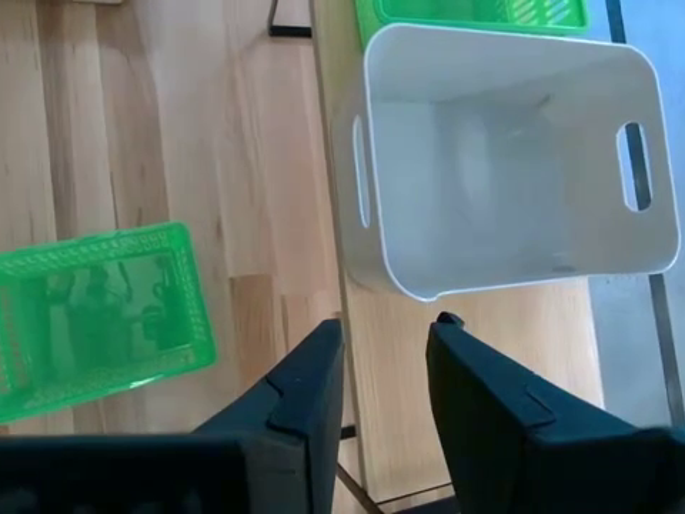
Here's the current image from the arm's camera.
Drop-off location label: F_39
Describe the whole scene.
The view looks down past two dark gripper fingers at a light wooden surface holding an empty white bin with handle cutouts. One green basket sits to the left above a wood plank floor, and part of another green one shows at the top. A grey-blue surface with a dark strip runs along the right side.
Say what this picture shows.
A dark two-fingered gripper is held above a wooden surface with a white bin on it and green plastic baskets nearby.
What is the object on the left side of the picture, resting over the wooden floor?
A green plastic basket
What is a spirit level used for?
It is used to check whether a surface is perfectly horizontal or vertical.
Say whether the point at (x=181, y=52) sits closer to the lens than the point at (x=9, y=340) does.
No
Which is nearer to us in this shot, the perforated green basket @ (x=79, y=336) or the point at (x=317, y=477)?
The point at (x=317, y=477) is closest.
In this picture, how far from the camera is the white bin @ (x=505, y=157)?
Depth: 34.1 cm.
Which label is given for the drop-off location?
F_39
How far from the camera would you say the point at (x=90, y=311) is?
I'd say 38.0 cm.
